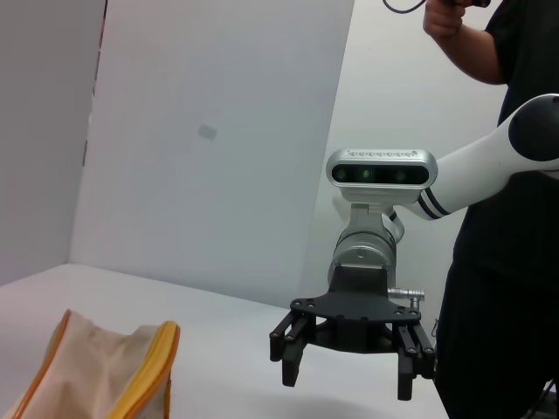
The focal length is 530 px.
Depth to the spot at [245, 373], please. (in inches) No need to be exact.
Estimated at 24 inches.
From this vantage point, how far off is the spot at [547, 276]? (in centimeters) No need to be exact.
It's about 77 centimeters away.
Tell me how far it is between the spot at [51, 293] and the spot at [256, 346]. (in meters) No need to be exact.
Best guess: 0.30 meters.
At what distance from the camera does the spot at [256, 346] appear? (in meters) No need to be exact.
It's 0.70 meters away.
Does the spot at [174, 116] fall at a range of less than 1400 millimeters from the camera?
Yep
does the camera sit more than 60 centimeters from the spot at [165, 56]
Yep
